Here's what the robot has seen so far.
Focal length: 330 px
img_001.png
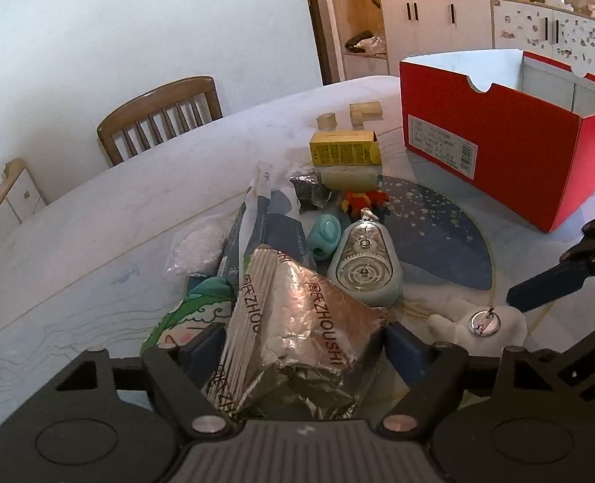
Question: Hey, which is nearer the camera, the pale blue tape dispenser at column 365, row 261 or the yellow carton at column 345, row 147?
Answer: The pale blue tape dispenser.

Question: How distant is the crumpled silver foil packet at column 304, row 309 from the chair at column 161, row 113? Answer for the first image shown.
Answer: 1166 millimeters.

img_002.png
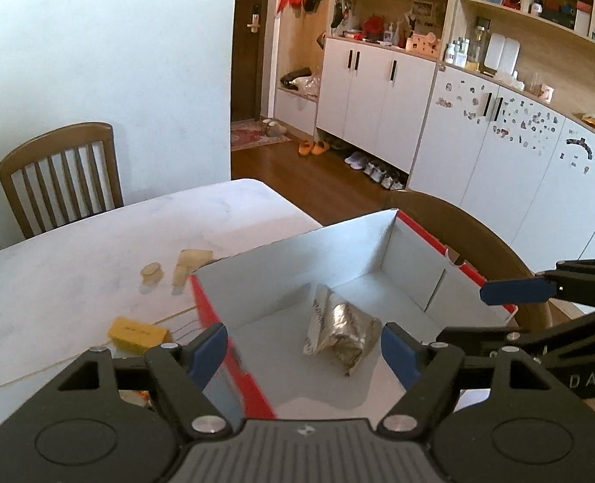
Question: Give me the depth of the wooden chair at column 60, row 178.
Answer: 953 millimeters.

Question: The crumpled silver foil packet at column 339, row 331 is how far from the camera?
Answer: 332 millimeters.

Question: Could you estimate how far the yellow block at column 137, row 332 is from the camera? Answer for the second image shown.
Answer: 322 millimeters.

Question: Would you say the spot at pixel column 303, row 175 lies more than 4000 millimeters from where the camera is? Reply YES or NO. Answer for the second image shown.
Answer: NO.

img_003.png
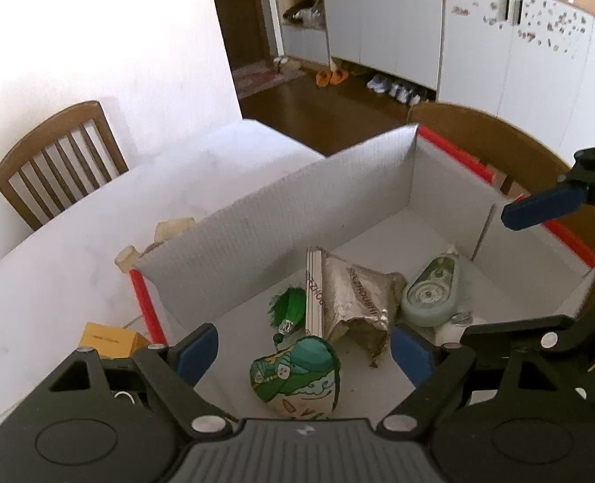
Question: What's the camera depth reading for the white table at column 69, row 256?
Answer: 386 millimeters.

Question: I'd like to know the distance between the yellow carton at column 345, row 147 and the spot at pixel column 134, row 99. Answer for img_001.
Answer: 954 millimeters.

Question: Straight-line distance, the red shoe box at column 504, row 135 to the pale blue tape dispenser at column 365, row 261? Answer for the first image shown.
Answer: 167 millimeters.

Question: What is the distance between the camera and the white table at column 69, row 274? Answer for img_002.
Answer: 413 millimeters.

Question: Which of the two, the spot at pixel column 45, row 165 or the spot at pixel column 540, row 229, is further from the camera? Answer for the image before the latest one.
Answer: The spot at pixel column 540, row 229.

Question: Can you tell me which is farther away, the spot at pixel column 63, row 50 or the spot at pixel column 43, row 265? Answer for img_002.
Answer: The spot at pixel column 63, row 50.

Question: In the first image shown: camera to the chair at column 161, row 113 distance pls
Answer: 1060 millimeters.

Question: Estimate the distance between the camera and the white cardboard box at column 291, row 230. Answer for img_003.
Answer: 282 millimeters.

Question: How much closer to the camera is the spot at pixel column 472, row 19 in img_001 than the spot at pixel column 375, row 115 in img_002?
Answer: 619 millimeters.

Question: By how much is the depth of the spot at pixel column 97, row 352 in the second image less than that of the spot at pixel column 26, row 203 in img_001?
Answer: 715 millimeters.

